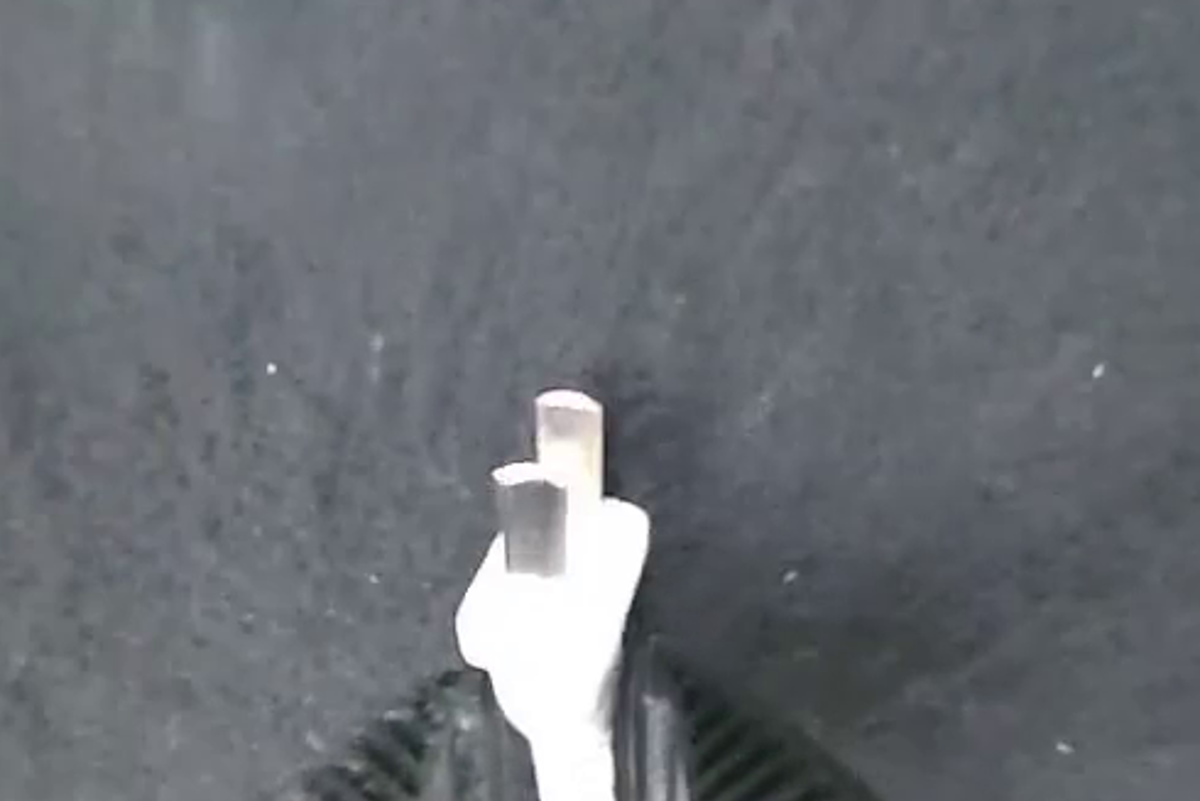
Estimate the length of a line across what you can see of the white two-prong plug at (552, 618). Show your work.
True size ≈ 1.7 cm
Edges: (459, 607), (625, 627)
Size in the image = √((625 - 459)² + (627 - 607)²) = 167 px
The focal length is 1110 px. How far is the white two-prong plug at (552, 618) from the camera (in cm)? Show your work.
Depth = focal length · true size / size in the image = 1110 · 1.7 / 167 = 11.3 cm
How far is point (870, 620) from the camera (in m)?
0.12
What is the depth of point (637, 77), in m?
0.09
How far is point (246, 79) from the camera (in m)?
0.10
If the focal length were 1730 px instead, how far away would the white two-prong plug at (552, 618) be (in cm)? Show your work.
Depth = focal length · true size / size in the image = 1730 · 1.7 / 167 = 17.6 cm
